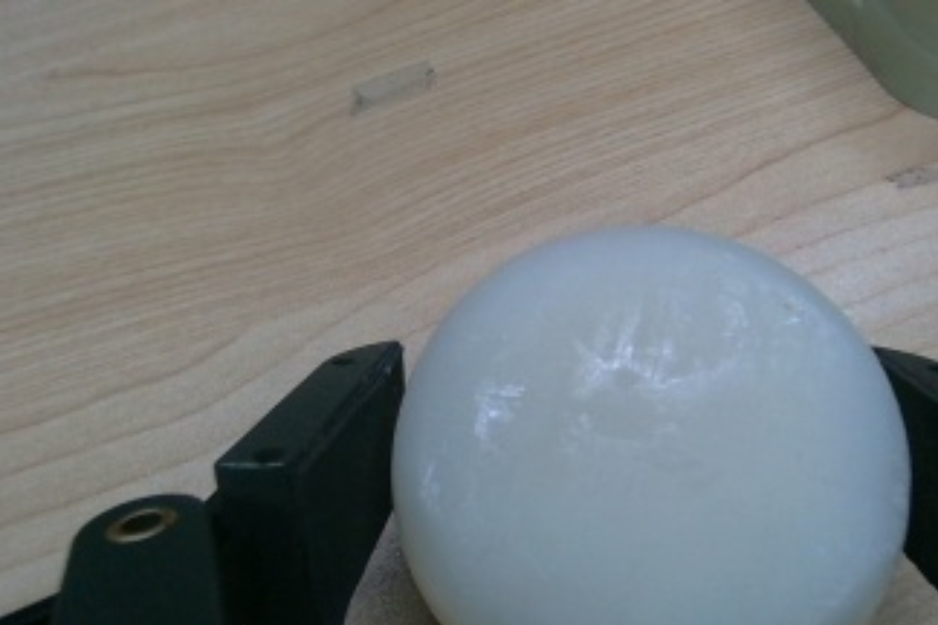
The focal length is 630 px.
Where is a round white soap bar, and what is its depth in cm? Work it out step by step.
Pixel: (649, 458)
Opposite edges: (395, 461), (904, 461)
Size in the image = 904 − 395 = 509 px
True size ≈ 6.1 cm
Depth = focal length × true size ÷ size in the image = 630 × 6.1 ÷ 509 = 7.6 cm
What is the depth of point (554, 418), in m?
0.07
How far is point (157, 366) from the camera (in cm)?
12.1
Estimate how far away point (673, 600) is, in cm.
6.5
